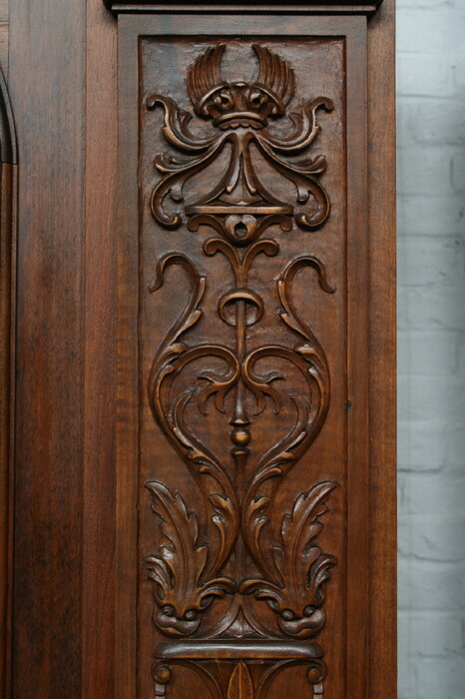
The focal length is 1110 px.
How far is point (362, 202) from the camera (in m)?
0.66
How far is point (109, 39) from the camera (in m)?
0.68
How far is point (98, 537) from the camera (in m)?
0.67
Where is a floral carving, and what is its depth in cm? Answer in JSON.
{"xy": [239, 372], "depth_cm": 66.2}
